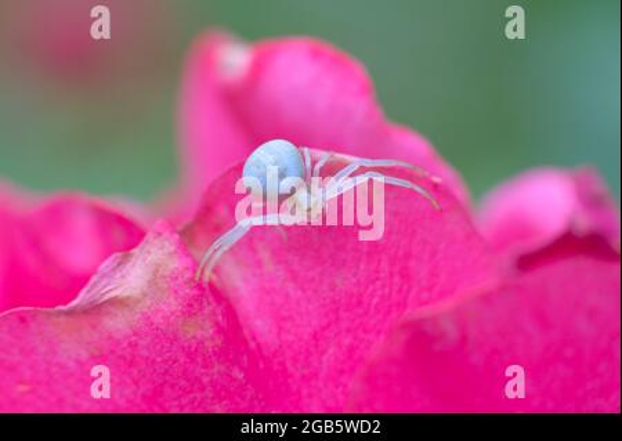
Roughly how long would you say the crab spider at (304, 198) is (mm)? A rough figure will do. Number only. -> 17
